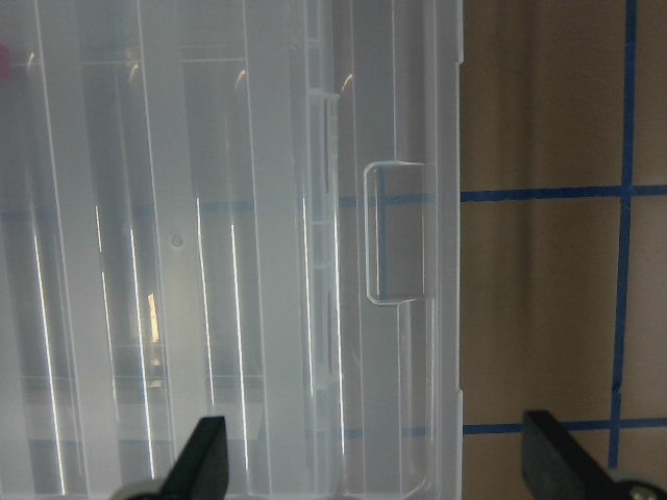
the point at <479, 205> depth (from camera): 466mm
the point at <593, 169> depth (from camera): 461mm
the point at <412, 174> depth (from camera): 462mm
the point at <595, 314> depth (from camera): 480mm
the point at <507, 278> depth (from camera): 476mm
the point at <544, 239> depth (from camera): 470mm
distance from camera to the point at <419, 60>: 448mm
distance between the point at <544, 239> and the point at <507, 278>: 52mm
